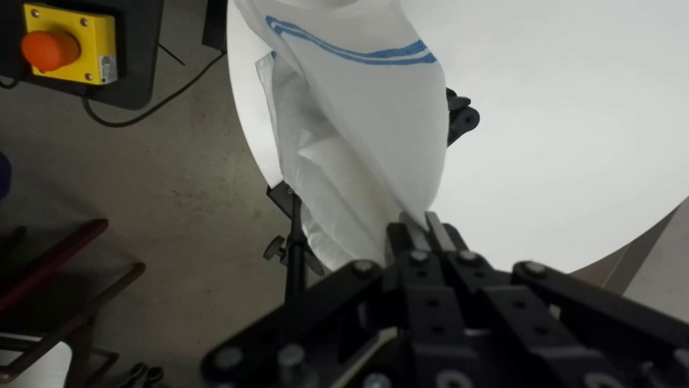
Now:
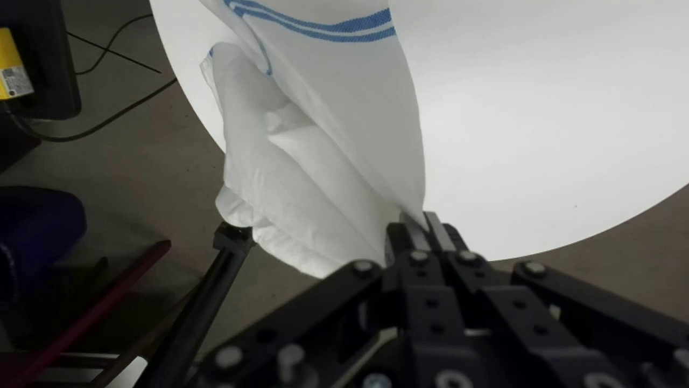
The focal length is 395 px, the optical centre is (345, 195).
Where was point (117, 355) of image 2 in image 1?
[40, 339]
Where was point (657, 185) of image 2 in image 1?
[590, 249]
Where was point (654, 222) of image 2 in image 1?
hidden
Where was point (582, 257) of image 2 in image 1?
hidden
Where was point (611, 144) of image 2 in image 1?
[567, 214]
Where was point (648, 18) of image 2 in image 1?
[613, 128]
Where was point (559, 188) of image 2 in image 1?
[523, 241]
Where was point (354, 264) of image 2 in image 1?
on the gripper
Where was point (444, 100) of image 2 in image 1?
[458, 156]
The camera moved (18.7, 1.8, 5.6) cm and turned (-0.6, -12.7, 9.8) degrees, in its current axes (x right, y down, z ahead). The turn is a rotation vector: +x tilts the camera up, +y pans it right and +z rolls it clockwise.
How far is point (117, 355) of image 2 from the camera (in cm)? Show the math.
In image 1: (40, 339)
Lens distortion: small
Corrected for the turn = (40, 339) rotated by (0.6, 12.7, -9.8) degrees = (185, 354)
Shift in x = 185 - 117 = 68 px
Pixels from centre = 185 - 345 = -160 px
Depth = (focal length * move right - pixels from centre * move ahead) / shift = (395 * 18.7 - (-160) * 5.6) / 68 = (7386.5 - (-896)) / 68 = 8282.5 / 68 = 121.8 cm
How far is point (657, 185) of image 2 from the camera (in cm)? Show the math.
In image 1: (590, 249)
Lens distortion: small
Corrected for the turn = (590, 249) rotated by (0.6, 12.7, -9.8) degrees = (740, 196)
Shift in x = 740 - 657 = 83 px
Pixels from centre = 740 - 345 = 395 px
Depth = (focal length * move right - pixels from centre * move ahead) / shift = (395 * 18.7 - 395 * 5.6) / 83 = (7386.5 - 2212) / 83 = 5174.5 / 83 = 62.3 cm
